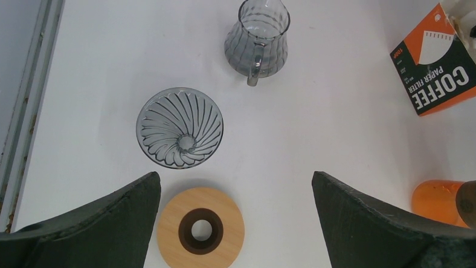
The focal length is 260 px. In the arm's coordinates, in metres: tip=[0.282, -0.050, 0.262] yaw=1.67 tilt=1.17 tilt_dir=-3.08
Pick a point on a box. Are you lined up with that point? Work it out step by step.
Box: at (443, 78)
Going straight down, the gripper lands at: (222, 204)
Gap right in the picture ≈ 0.333 m
Gap up in the picture ≈ 0.186 m
Picture right, in the arm's axes = (cos(yaw), sin(yaw)) = (cos(1.67), sin(1.67)) = (-0.099, 0.995)
Picture up, in the arm's axes = (-sin(yaw), cos(yaw)) = (-0.995, -0.099)
Move = gap right × picture right + gap up × picture up = 0.333 × (-0.099, 0.995) + 0.186 × (-0.995, -0.099) = (-0.218, 0.313) m
Target = tip + move = (0.282, -0.050) + (-0.218, 0.313) = (0.064, 0.263) m
Distance to move = √((-0.218)² + 0.313²) = 0.381 m
Lined up (within 0.02 m)? 0.381 ≥ 0.02, so no
